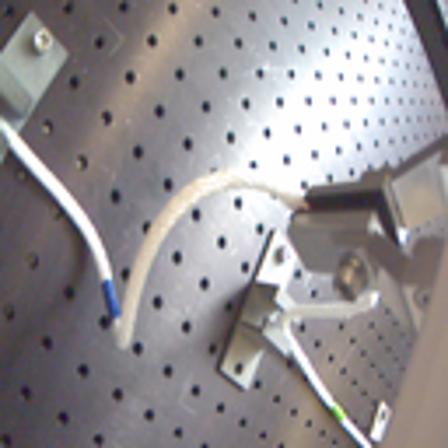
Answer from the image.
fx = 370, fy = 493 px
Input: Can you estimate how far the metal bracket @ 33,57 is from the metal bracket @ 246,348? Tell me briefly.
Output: My estimate is 0.201 m.
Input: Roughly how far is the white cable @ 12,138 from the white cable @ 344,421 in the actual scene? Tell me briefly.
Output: Roughly 0.335 m in a straight line.
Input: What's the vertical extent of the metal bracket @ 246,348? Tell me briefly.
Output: It's 0.029 m tall.
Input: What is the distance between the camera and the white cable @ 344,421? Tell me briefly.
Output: Somewhere near 0.334 m.
